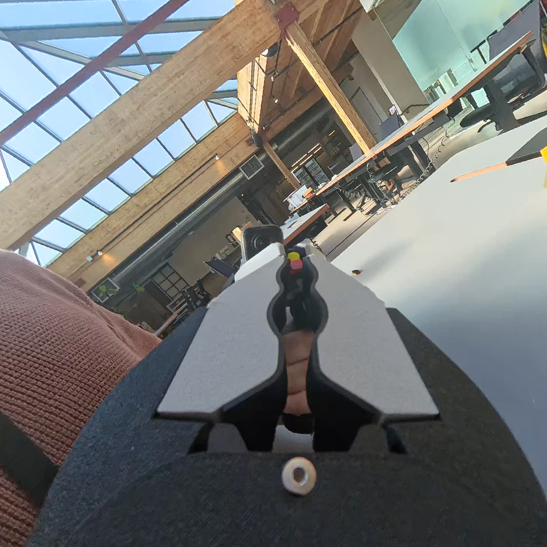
Please report the distance between the lens and point (124, 336). [cm] 33.1
Point (530, 526) — depth? [cm] 4.2
So how much further back is point (93, 56) than point (255, 377), then? [cm] 481.2
Estimate the camera's range to point (507, 206). [cm] 34.3
does point (318, 428) sit further than 10 cm away from the lens yes
From the camera, how far is point (2, 58)? [cm] 468.0
